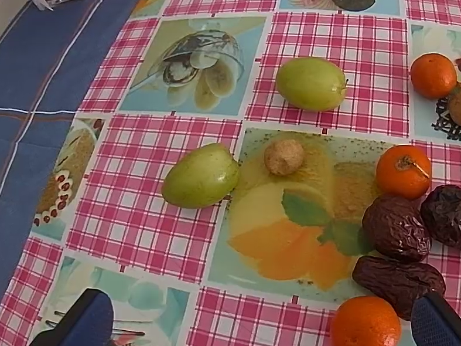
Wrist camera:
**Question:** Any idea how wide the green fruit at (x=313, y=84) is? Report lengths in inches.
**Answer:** 2.0 in.

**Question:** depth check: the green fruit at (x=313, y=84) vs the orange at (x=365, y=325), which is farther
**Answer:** The green fruit.

